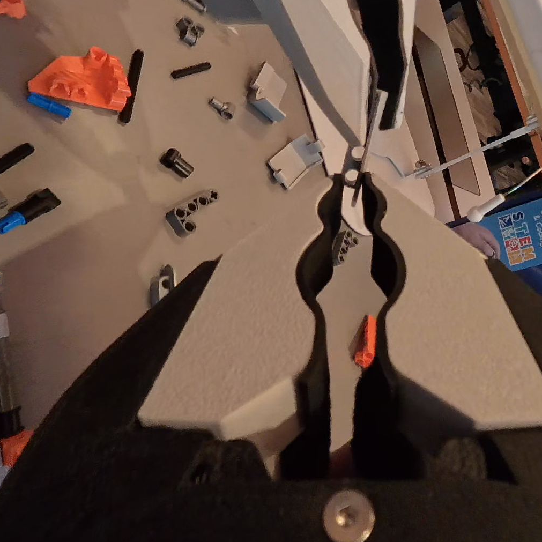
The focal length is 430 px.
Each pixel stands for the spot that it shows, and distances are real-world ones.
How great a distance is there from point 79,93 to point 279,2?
142mm

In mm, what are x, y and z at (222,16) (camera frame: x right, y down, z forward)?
(-14, -81, 134)

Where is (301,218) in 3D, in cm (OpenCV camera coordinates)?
(0.9, -1.4, 10.8)

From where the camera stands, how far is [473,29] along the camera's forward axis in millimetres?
1796

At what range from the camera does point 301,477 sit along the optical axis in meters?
0.244

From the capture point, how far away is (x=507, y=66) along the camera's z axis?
4.984ft

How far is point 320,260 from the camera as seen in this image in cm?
10.2

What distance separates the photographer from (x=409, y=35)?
0.116 metres

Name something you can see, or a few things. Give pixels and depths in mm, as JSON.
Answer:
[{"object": "orange panel", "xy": [83, 78], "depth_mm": 219}]

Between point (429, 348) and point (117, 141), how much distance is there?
197 millimetres

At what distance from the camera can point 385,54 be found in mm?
120

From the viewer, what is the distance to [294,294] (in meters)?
0.087

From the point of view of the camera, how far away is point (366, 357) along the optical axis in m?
0.288
